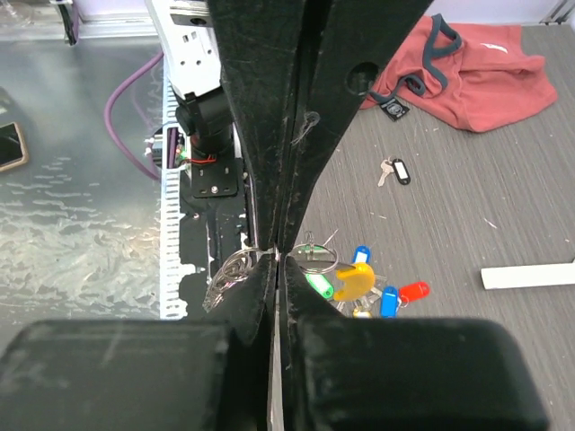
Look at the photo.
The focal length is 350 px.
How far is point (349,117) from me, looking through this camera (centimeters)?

9.7

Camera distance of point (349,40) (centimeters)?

7.8

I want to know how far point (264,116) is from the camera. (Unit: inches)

3.8

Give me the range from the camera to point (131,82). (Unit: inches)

24.2

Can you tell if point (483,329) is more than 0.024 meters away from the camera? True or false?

true

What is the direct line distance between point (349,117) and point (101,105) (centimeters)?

62.1

